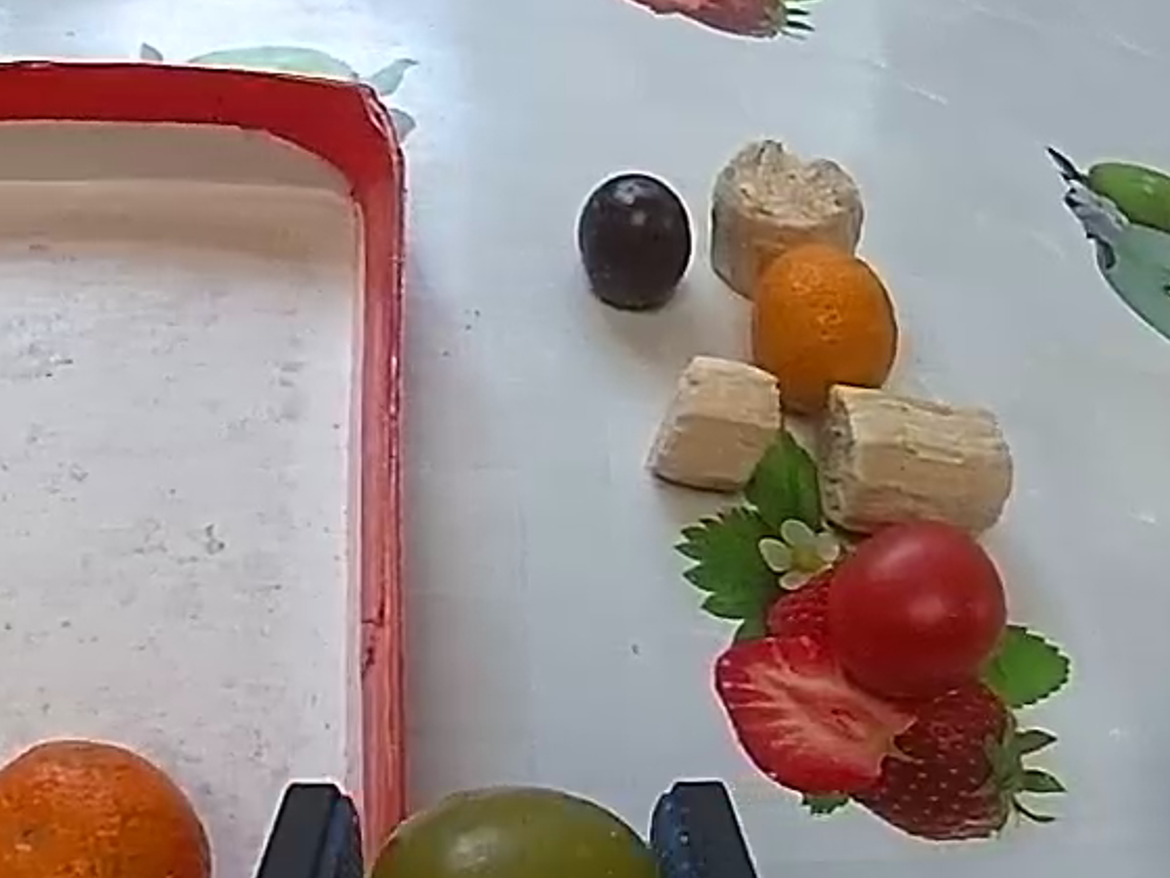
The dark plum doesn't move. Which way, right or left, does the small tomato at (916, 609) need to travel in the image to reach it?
left
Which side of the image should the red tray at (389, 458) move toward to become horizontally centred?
right
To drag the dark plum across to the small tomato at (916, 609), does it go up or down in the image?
down
